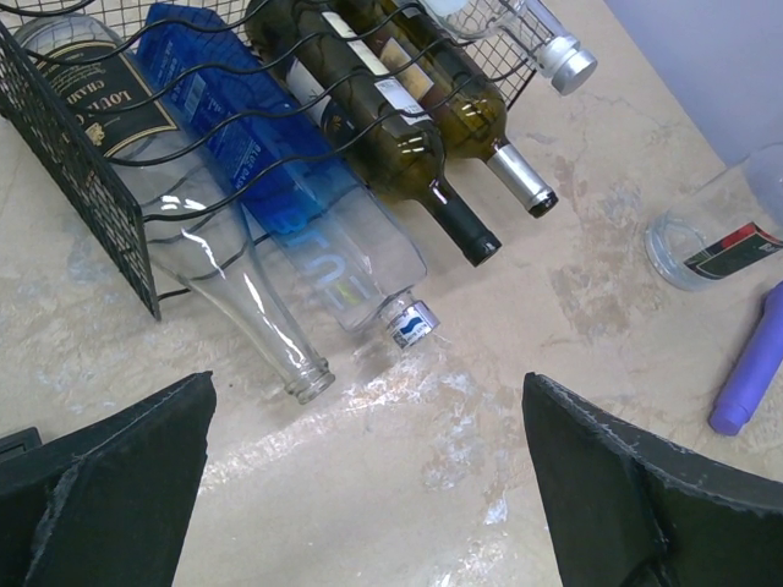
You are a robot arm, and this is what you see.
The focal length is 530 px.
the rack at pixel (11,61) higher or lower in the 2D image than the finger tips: higher
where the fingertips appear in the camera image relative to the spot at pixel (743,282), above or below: below
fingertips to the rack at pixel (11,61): 273 millimeters
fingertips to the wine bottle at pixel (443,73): 388 millimeters
